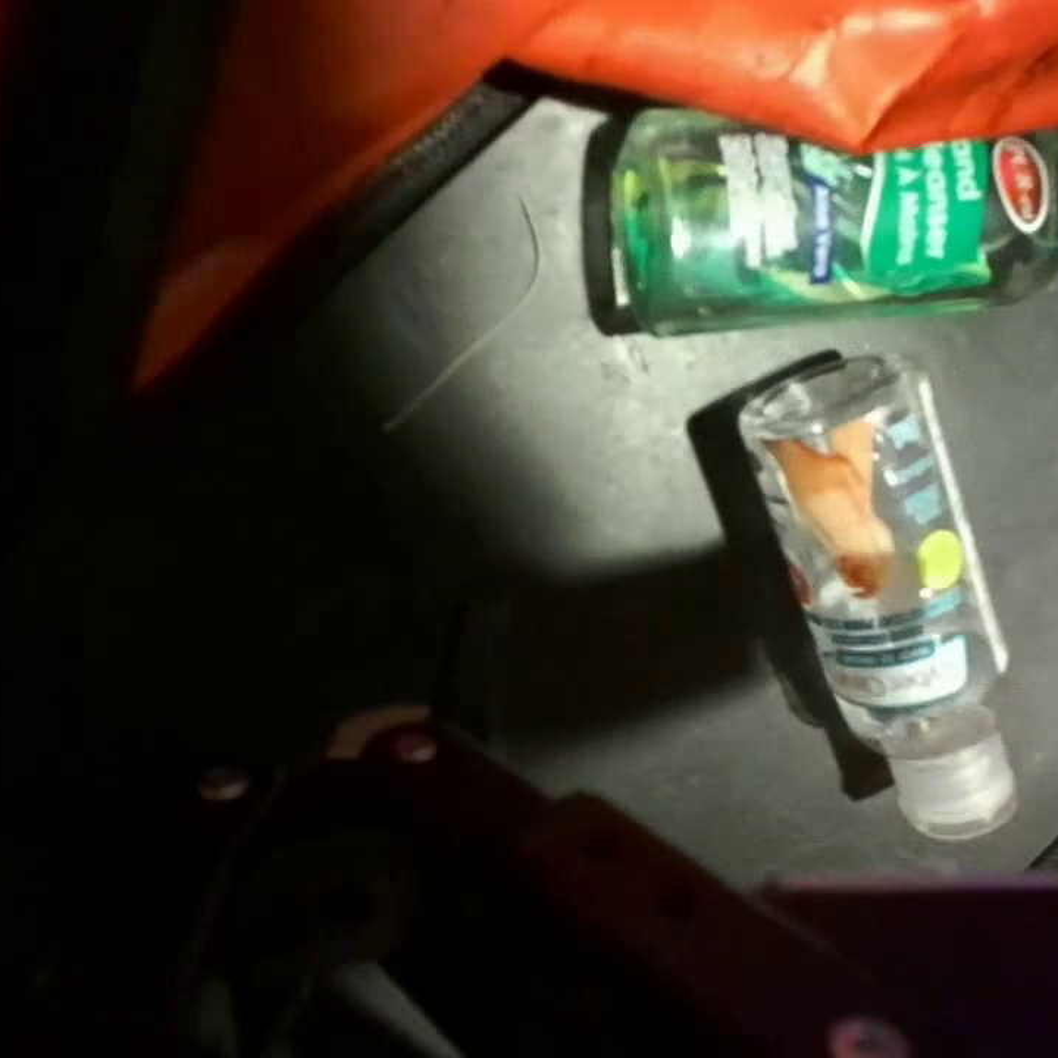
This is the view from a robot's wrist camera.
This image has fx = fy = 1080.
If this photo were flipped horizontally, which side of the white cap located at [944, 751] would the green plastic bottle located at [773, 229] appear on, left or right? right
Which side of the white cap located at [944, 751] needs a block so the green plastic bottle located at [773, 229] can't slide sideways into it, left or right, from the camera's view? left
